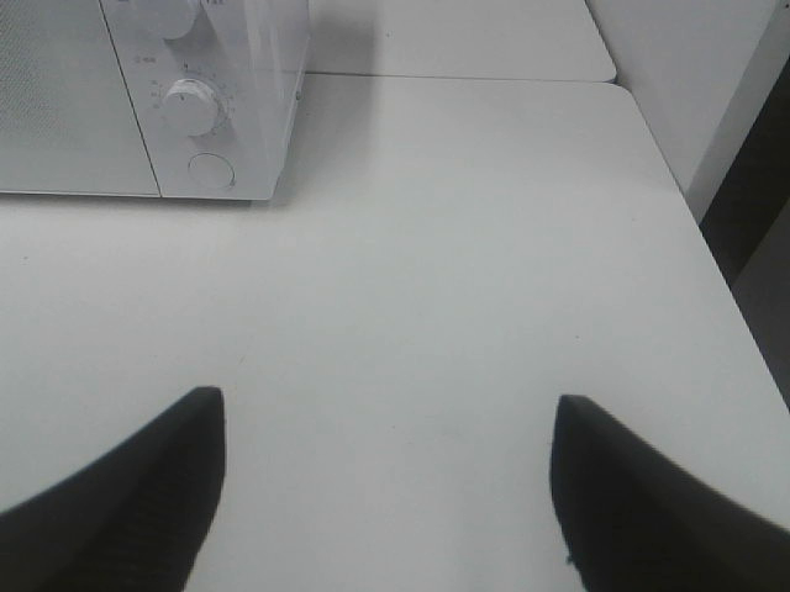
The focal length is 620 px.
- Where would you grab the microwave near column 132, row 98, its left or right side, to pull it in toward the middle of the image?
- Right.
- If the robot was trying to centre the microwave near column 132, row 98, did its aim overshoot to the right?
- Yes.
